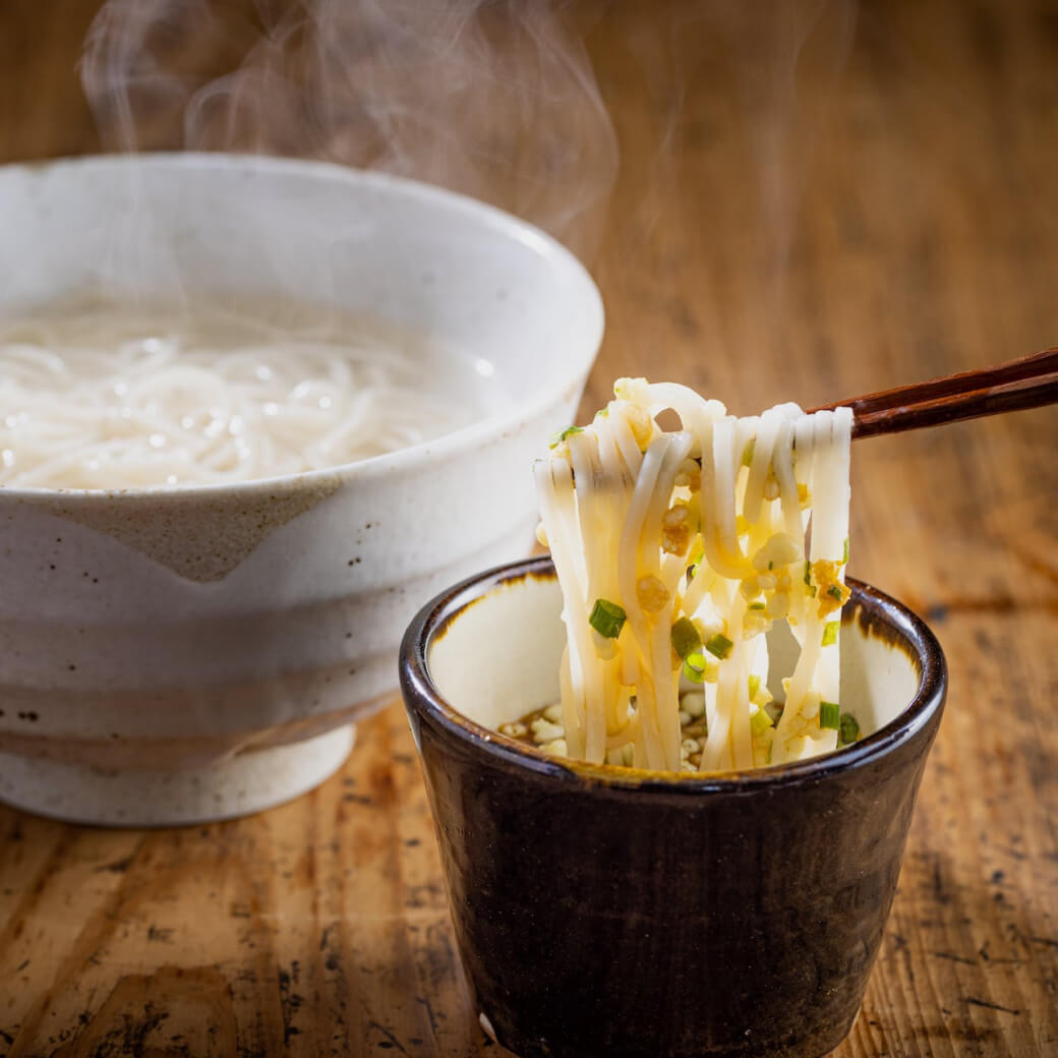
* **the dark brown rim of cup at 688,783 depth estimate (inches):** 13
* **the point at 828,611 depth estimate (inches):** 14
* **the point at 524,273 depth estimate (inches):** 19
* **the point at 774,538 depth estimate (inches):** 14
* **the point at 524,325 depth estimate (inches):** 19
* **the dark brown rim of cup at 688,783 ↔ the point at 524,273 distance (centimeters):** 18
